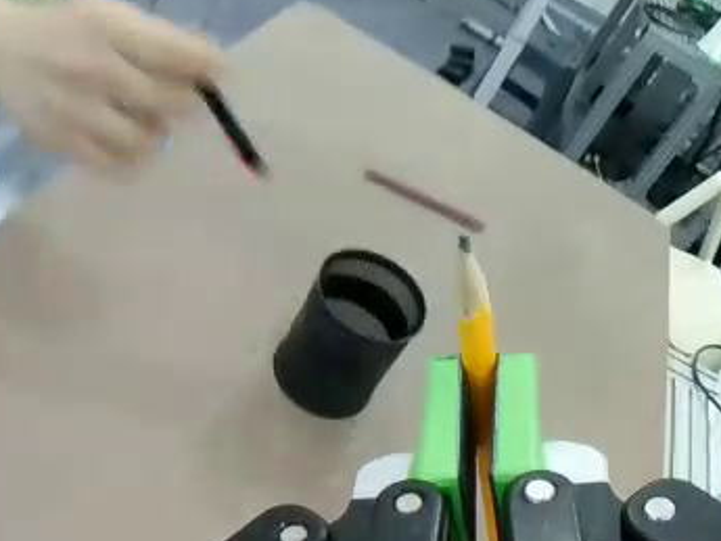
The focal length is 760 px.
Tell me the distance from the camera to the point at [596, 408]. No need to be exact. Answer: roughly 0.7 meters
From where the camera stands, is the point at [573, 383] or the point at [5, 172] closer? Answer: the point at [573, 383]
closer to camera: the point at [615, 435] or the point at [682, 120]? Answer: the point at [615, 435]
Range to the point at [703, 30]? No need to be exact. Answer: roughly 2.4 meters
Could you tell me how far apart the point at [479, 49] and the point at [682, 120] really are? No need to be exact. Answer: roughly 1.2 meters
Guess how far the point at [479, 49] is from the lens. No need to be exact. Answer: roughly 3.3 meters
